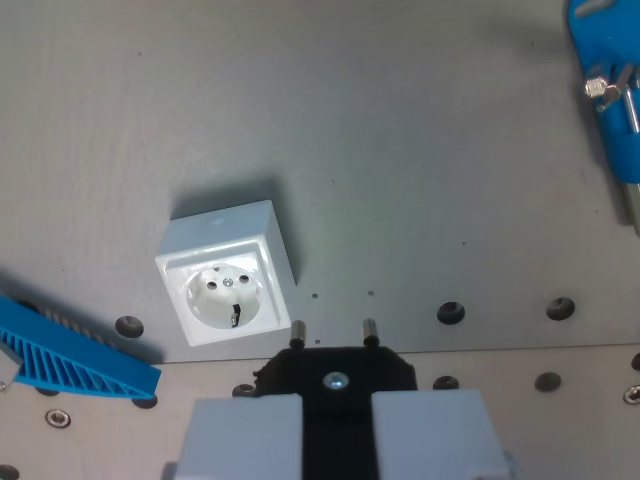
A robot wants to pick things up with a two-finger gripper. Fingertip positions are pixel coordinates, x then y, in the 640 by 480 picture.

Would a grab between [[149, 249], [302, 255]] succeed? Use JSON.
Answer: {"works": true}

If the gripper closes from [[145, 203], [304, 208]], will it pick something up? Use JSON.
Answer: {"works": false, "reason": "slips"}

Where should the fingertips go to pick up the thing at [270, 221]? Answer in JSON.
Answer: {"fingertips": [[163, 293], [307, 262]]}

